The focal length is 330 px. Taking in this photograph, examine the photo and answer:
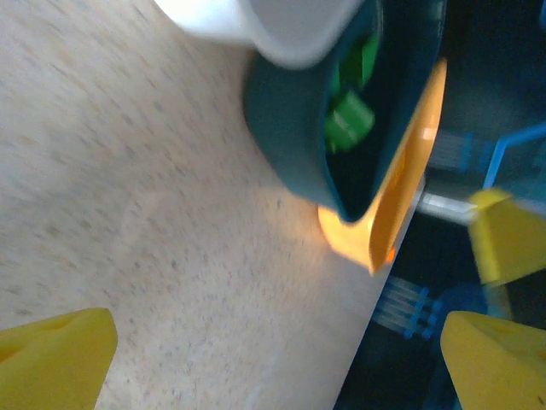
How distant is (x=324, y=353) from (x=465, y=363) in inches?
20.74

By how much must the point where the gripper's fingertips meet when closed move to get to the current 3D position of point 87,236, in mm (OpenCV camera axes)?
(-89, -19, 64)

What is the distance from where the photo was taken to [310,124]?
7.08 inches

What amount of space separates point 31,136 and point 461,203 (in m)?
0.989

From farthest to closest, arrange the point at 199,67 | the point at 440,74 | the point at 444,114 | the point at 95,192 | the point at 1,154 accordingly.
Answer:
the point at 444,114, the point at 440,74, the point at 199,67, the point at 95,192, the point at 1,154

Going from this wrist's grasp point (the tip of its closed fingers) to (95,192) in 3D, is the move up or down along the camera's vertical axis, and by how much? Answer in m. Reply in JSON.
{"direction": "up", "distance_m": 0.040}

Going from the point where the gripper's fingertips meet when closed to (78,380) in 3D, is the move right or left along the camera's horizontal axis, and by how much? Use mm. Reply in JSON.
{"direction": "left", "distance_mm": 48}

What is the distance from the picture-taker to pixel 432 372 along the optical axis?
77.3cm

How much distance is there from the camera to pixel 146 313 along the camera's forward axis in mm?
201

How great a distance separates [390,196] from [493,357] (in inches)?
16.06

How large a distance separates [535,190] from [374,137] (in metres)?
0.650

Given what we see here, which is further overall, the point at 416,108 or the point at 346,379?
the point at 346,379

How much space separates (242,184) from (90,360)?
0.173 m

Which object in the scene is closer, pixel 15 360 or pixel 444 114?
pixel 15 360

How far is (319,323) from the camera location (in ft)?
1.616

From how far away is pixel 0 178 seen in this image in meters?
0.122

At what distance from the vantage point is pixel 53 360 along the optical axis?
70 millimetres

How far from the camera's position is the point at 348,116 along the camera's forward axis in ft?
0.783

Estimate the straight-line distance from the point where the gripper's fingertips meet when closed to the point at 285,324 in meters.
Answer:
0.311

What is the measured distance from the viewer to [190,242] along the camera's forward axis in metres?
0.217

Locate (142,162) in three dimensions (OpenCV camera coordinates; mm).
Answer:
(-67, -21, 170)

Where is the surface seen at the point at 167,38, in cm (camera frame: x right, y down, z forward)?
(-5.2, -8.2, 16.2)

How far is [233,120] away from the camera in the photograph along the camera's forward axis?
217mm

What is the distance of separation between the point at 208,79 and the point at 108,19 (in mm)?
62

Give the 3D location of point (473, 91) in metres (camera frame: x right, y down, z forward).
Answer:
(0.366, -0.205, 0.599)

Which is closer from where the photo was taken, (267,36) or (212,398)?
(267,36)

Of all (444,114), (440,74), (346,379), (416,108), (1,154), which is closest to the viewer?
(1,154)
